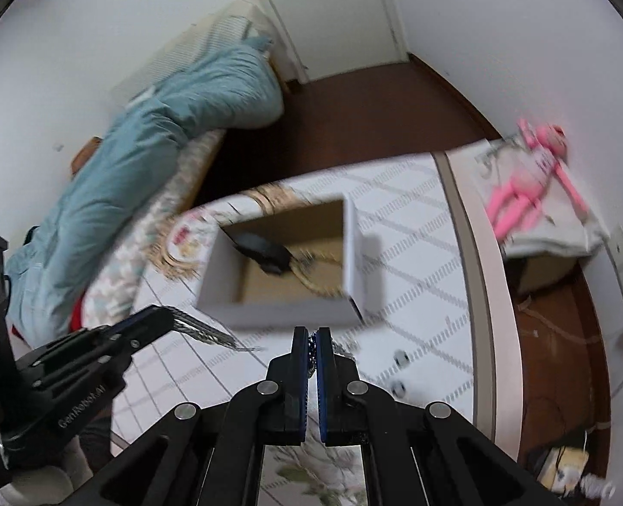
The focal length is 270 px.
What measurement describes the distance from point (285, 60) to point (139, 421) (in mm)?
2302

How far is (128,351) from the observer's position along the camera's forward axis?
0.374 ft

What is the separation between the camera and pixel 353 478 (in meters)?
0.183

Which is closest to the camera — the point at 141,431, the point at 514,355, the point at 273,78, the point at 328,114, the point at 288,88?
the point at 514,355

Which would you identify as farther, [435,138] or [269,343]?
[435,138]

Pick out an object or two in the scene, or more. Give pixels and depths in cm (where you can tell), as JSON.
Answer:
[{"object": "thin silver chain", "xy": [341, 348]}, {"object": "box", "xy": [352, 237], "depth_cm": 25.3}, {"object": "bracelet", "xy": [204, 330]}]

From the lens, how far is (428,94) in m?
1.258

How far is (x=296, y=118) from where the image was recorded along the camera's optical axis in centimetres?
153.8

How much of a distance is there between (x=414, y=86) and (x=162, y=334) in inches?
71.10

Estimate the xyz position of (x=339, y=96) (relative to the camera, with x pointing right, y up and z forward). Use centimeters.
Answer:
(18.3, 104.2, 154.6)

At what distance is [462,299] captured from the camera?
24.6cm

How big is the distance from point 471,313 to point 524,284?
1.484ft

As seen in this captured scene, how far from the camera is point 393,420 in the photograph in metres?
0.059

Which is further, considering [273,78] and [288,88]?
[288,88]

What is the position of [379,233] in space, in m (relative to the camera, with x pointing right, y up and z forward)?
(0.085, 0.025, 0.326)

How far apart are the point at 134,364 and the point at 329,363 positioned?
1.401ft

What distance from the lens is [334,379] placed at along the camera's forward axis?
3.19 inches

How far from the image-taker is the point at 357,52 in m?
1.633
